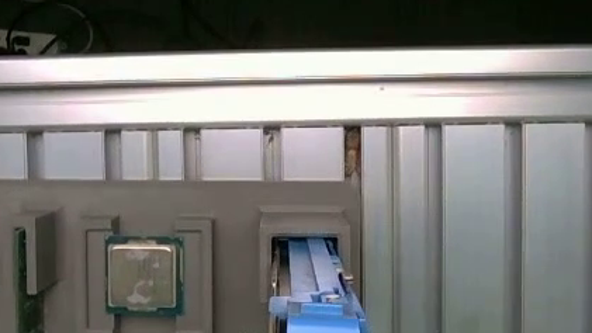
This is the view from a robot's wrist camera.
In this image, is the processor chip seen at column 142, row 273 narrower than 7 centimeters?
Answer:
Yes.
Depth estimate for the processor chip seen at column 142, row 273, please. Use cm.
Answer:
About 25.9 centimeters.
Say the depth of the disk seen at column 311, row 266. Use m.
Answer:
About 0.195 meters.
